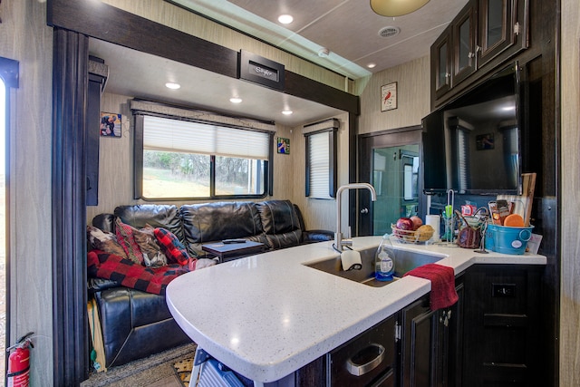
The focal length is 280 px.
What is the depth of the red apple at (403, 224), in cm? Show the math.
Endpoints: (395, 224), (413, 224)
True size ≈ 12.1 cm
Apparent size = 413 - 395 = 18 px
Distance from the camera = focal length · true size / apparent size = 280 · 12.1 / 18 = 188.2 cm
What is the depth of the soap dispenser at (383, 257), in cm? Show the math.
Endpoints: (384, 234), (384, 281)
True size ≈ 27.6 cm
Apparent size = 281 - 234 = 47 px
Distance from the camera = focal length · true size / apparent size = 280 · 27.6 / 47 = 164.4 cm
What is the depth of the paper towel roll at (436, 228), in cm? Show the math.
Endpoints: (433, 214), (433, 242)
True size ≈ 19.6 cm
Apparent size = 242 - 214 = 28 px
Distance from the camera = focal length · true size / apparent size = 280 · 19.6 / 28 = 196.0 cm
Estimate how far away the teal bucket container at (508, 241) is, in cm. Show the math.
Endpoints: (485, 234), (531, 237)
True size ≈ 25.6 cm
Apparent size = √((531 - 485)² + (237 - 234)²) = 46 px
Distance from the camera = focal length · true size / apparent size = 280 · 25.6 / 46 = 155.8 cm
